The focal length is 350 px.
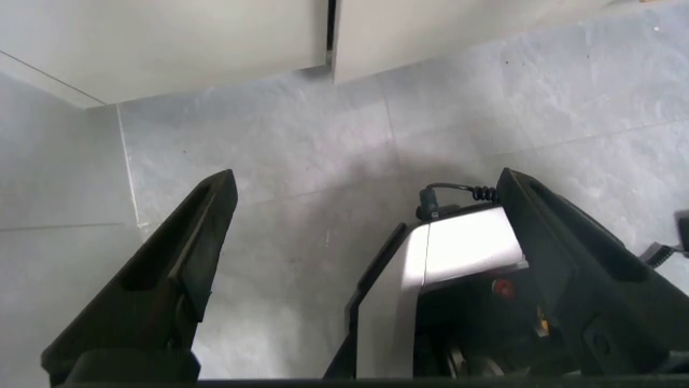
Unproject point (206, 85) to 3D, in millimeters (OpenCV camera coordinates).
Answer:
(-239, -196, 610)

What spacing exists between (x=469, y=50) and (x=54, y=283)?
869 mm

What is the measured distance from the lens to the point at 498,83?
2.596ft

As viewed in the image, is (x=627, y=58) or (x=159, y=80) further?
(x=627, y=58)

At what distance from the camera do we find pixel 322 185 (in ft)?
2.487

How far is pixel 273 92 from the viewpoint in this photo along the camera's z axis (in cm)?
74.8

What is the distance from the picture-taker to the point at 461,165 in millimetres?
784

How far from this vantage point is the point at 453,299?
0.532 metres

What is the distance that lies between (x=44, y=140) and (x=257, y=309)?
470 millimetres

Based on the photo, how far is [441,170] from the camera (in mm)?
781

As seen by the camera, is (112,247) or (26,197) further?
(112,247)

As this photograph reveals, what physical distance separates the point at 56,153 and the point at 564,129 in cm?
98.9

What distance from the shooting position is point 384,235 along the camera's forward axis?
76.7 centimetres

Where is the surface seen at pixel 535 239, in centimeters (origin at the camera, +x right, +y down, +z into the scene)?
(6.7, 1.4, 12.3)

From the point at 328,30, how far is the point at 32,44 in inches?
14.45

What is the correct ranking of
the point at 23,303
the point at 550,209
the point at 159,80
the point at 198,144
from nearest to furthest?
the point at 550,209 < the point at 23,303 < the point at 159,80 < the point at 198,144

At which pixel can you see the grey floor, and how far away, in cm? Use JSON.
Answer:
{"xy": [301, 161], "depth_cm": 75.5}

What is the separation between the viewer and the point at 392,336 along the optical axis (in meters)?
0.515
